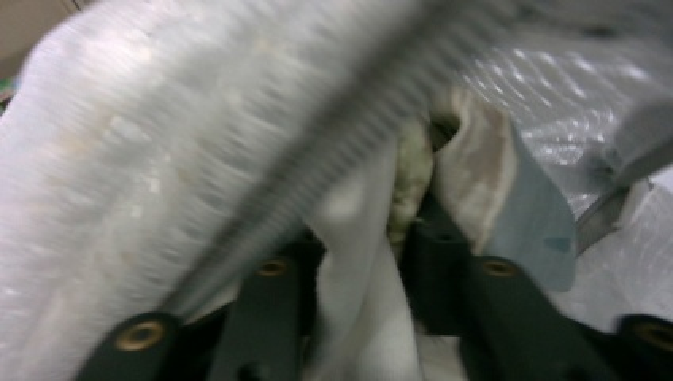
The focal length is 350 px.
### In this picture, how far from the camera is the surface at x=343, y=183? In mm, please. A rough figure will do.
Somewhere near 69mm.

### In this picture, how far from the camera is the surface at x=335, y=275? In mm, please. A rough figure will do.
Somewhere near 68mm.

### In this picture, how far from the camera is the surface at x=378, y=278? In mm, please. A rough figure will do.
Somewhere near 74mm.

### In this picture, how far from the camera is the surface at x=386, y=308? In mm, please. A rough figure will do.
Somewhere near 72mm.

### In this picture, how far from the camera is the surface at x=602, y=340? In mm, please. A rough figure will do.
Somewhere near 54mm.

### In this picture, how far from the camera is the surface at x=557, y=345? In mm, please. A rough figure will do.
Somewhere near 48mm.

### Has the surface at x=469, y=302 got more than 30mm of space between it and the camera?
yes

